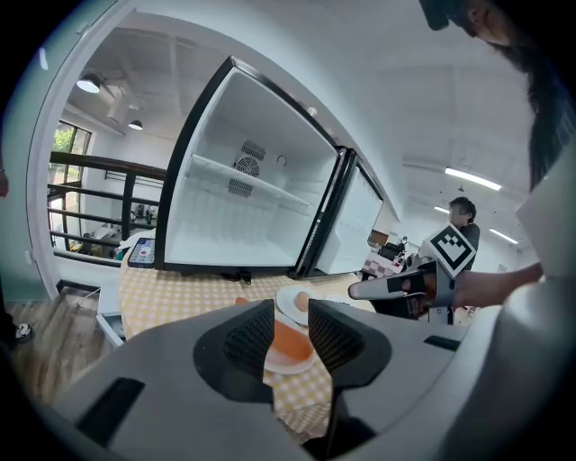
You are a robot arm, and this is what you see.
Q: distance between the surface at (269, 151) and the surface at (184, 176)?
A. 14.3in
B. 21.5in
A
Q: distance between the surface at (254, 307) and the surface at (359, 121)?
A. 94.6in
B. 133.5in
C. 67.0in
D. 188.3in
A
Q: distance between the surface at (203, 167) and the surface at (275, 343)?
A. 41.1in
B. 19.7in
B
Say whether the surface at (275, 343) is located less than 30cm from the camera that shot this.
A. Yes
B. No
A
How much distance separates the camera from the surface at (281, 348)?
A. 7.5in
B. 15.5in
A
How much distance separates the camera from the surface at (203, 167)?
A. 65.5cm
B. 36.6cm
B
